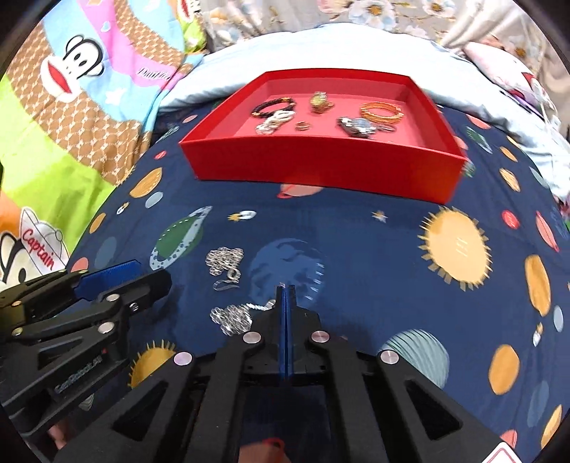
**Question:** The point at (242, 115) is how far from the camera in mm? Roughly is fine. Digits only.
**Answer:** 262

**Question:** The point at (228, 374) is how far from the camera in mm? Roughly is fine. Digits only.
**Answer:** 60

**Question:** The point at (390, 293) is how far from the camera in mm? Roughly is fine. Digits only.
**Answer:** 123

**Question:** The point at (470, 284) is how far from the camera in mm? Roughly is fine. Digits only.
**Answer:** 111

